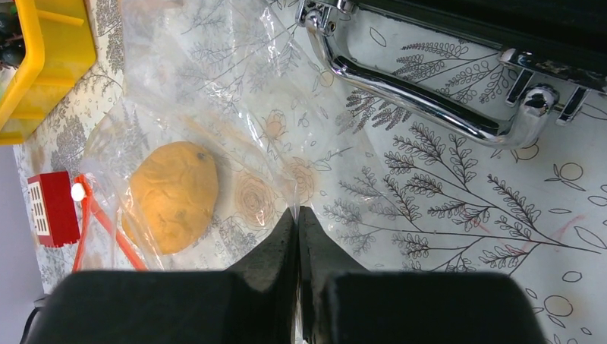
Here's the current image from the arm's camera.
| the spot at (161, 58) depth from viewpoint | 0.275m |
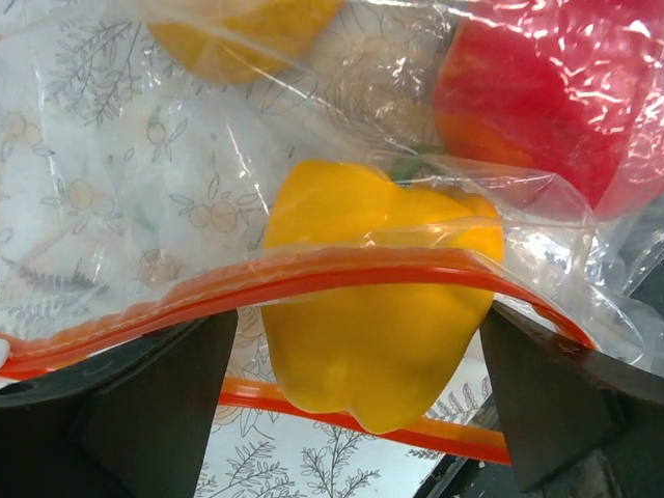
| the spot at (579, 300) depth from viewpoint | 0.167m |
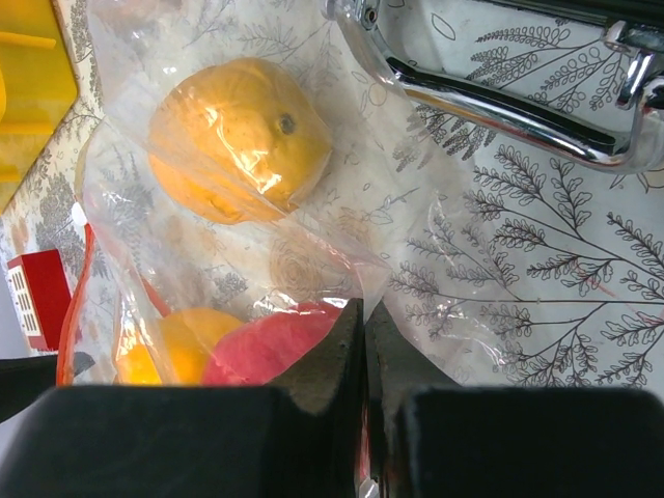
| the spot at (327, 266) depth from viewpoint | 0.204m |
